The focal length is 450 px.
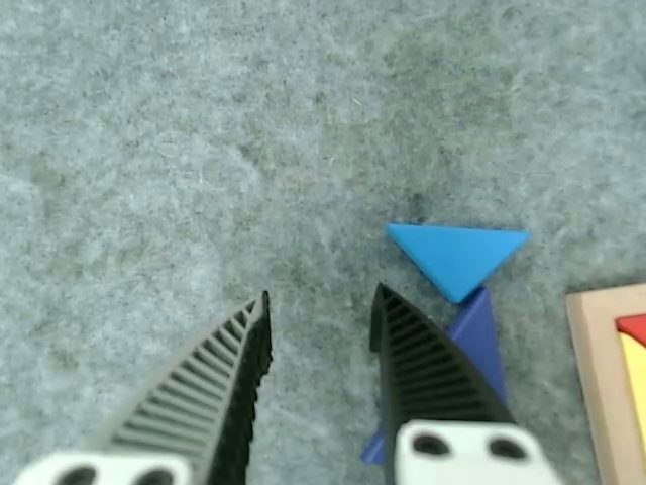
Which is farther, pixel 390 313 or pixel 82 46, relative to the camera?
pixel 82 46

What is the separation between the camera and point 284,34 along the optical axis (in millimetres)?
170

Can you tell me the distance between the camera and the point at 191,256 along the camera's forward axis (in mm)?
154

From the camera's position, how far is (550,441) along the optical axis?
5.87 inches

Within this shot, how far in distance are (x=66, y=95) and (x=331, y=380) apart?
0.14 metres

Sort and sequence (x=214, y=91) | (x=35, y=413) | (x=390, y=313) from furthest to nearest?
(x=214, y=91) > (x=35, y=413) > (x=390, y=313)

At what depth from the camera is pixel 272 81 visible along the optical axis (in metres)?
0.17

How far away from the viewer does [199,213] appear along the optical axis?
0.516 ft

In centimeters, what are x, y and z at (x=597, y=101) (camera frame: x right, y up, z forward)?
(10.2, 5.3, 16.9)

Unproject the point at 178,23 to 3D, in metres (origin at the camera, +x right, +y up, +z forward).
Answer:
(-0.053, 0.082, 0.170)

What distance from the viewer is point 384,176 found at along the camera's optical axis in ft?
0.53

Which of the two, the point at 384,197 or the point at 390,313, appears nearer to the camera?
the point at 390,313

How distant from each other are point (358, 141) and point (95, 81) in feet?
0.32

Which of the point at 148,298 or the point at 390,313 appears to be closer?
the point at 390,313

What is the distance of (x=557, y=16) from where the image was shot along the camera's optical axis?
0.571 feet

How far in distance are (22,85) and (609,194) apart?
21.3cm

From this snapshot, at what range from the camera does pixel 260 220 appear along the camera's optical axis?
0.16 meters

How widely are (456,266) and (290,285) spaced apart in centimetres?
5.5

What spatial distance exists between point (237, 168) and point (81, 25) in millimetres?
80

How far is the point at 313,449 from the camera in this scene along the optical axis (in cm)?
14.6

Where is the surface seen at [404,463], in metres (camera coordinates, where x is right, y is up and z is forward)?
(0.013, -0.034, 0.072)

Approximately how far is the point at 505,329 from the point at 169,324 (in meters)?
0.11

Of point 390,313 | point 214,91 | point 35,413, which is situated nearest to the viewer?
point 390,313
